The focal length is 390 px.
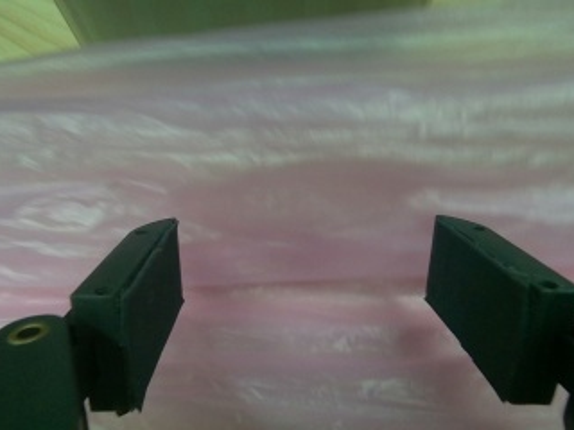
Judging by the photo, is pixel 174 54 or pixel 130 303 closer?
pixel 130 303

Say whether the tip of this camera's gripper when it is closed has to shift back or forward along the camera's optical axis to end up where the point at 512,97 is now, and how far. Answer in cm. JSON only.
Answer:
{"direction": "forward", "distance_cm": 5.7}

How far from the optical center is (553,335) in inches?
2.69

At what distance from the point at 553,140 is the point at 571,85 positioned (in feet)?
0.13

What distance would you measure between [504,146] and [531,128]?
0.02m

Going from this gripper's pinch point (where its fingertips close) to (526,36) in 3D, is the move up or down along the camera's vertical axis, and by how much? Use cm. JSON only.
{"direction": "up", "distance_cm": 9.4}

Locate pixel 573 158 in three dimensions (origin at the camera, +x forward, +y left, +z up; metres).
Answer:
(0.151, -0.109, 0.022)

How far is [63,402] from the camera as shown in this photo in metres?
0.05

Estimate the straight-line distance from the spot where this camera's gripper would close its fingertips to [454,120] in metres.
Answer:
0.09

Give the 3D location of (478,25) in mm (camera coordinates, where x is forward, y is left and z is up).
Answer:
(199, -96, 95)

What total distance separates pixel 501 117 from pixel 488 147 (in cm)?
1.9

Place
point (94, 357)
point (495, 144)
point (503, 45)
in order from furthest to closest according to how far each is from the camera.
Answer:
1. point (503, 45)
2. point (495, 144)
3. point (94, 357)

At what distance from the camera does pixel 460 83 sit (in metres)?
0.17

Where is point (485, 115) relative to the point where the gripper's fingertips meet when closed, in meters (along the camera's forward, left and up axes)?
(0.051, -0.077, 0.048)

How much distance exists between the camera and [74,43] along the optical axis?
185 mm

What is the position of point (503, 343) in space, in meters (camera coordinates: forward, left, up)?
(0.073, -0.040, -0.024)

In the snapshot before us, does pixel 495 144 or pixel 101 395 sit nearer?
pixel 101 395

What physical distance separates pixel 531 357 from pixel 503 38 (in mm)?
178

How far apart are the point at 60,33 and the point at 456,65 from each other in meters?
0.19

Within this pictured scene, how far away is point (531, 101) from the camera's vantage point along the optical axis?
169 millimetres

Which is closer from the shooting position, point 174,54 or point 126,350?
point 126,350

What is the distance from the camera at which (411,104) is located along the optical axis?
0.540ft

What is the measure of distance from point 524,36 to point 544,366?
0.18 metres

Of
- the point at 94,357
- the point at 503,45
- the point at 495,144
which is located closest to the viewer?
the point at 94,357

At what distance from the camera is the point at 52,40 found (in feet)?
0.61

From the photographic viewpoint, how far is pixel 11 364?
0.177 feet

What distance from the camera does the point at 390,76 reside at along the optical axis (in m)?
0.17
